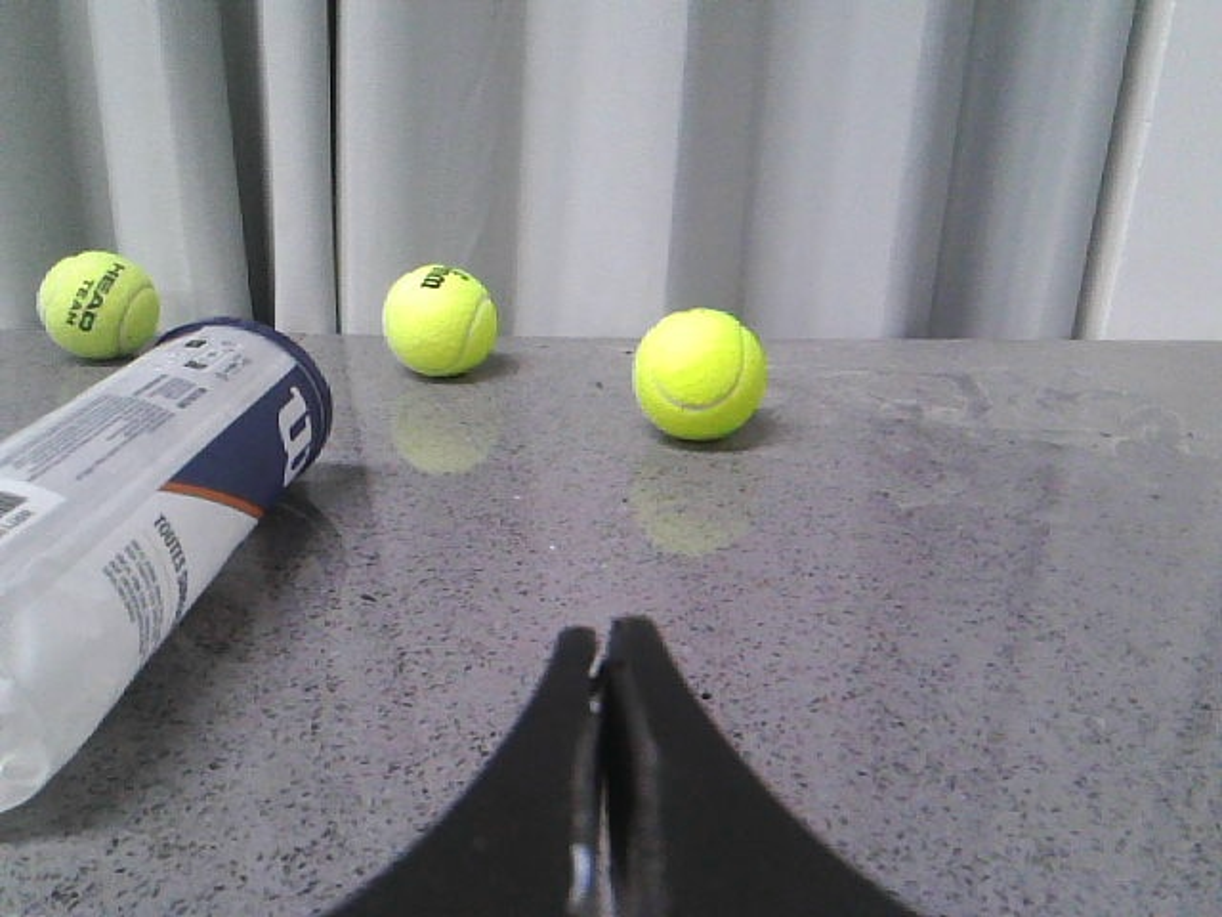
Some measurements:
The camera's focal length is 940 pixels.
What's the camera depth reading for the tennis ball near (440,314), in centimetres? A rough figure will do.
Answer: About 54 cm.
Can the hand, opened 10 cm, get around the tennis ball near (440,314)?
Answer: Yes.
